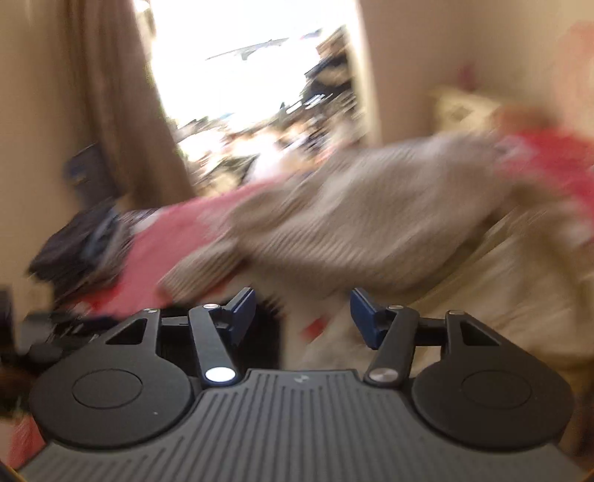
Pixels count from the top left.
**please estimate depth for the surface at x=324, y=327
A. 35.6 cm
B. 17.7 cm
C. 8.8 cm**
A.

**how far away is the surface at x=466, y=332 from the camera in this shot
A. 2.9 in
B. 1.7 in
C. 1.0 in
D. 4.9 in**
A.

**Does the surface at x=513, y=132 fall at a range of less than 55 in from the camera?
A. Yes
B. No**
A.

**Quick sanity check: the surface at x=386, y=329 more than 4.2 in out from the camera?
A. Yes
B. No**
B.

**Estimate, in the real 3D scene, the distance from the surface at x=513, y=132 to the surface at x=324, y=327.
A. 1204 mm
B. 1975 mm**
A.

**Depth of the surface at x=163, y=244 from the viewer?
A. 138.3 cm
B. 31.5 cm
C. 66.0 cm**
C.

